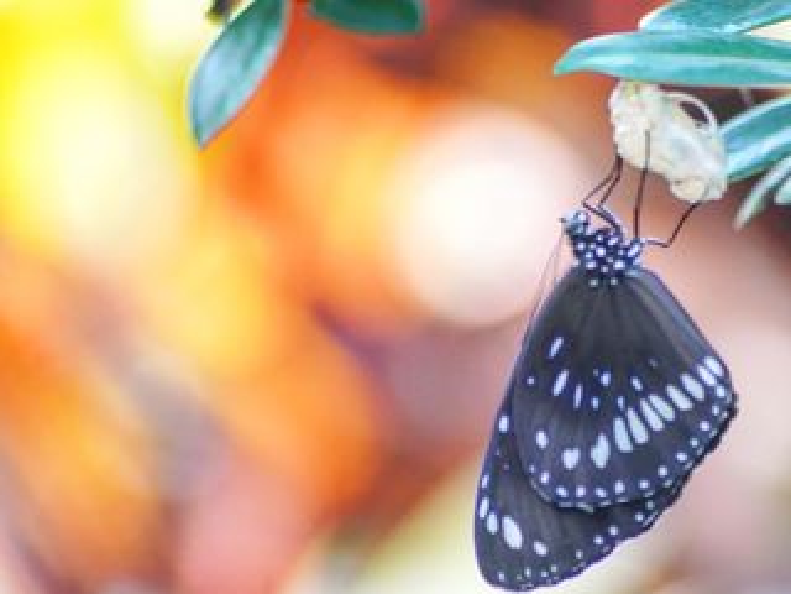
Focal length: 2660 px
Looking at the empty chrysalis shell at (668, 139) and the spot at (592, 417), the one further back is the spot at (592, 417).
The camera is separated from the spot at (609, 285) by 0.404 meters.
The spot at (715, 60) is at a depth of 0.293 meters.
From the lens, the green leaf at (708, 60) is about 0.293 meters away.
